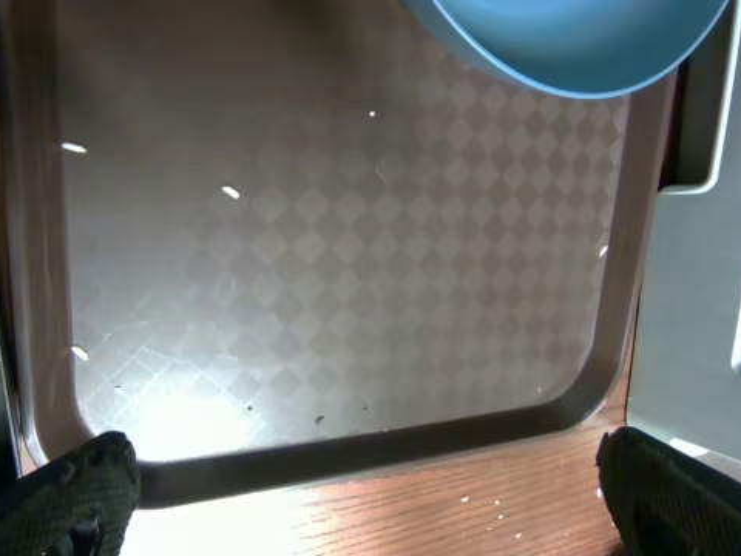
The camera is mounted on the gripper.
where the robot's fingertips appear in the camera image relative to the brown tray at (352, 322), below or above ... below
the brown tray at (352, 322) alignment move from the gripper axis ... left: 0.5 cm, down: 4.7 cm
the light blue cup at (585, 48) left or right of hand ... right
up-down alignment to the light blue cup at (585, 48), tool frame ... up: 6.6 cm
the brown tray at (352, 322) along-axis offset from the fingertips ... 12.8 cm
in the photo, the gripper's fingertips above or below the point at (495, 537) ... above
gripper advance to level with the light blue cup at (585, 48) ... 18.6 cm
